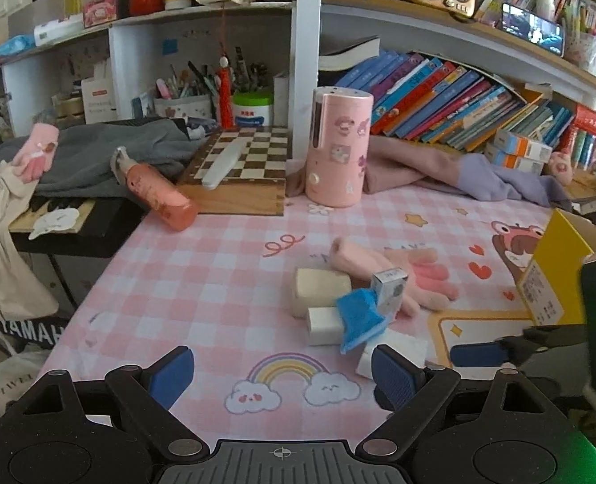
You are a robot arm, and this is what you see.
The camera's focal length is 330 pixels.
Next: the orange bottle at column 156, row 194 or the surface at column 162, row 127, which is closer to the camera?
the orange bottle at column 156, row 194
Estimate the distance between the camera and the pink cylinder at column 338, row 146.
about 0.420 m
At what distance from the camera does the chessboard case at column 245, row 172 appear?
about 0.443 m
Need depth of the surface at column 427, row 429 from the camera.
about 0.064 m
